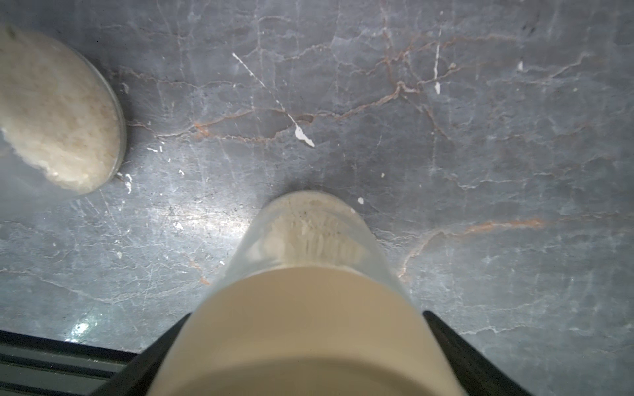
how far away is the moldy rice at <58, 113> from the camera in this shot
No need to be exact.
Approximately 4 inches.

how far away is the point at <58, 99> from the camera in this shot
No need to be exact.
Approximately 4 inches.

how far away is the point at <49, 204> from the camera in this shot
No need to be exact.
Approximately 6 inches.

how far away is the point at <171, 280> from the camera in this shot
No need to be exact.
Approximately 7 inches.

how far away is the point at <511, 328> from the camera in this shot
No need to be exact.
Approximately 7 inches.

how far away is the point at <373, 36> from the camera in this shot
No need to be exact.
Approximately 5 inches.

